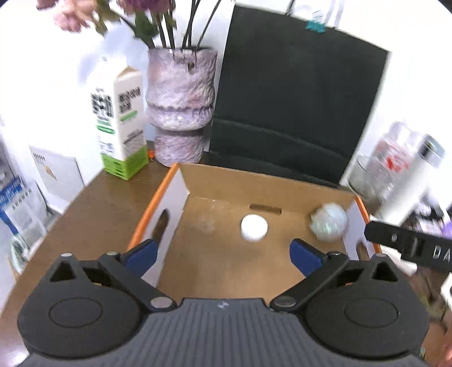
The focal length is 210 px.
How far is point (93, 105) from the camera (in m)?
0.299
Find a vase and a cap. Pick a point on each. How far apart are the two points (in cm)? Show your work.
Vase: at (180, 104), depth ~ 33.2 cm
Cap: at (253, 227), depth ~ 32.2 cm
Gap across the image ~ 23.4 cm
Depth gap = 33.2 - 32.2 = 1.0 cm
Total distance = sqrt(gap across the image**2 + depth gap**2) = sqrt(23.4**2 + 1.0**2) = 23.4 cm
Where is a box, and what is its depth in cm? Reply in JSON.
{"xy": [254, 183], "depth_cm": 34.7}
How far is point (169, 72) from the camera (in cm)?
29.5
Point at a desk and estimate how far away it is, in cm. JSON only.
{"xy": [96, 214], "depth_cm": 31.7}
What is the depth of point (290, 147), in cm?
34.9
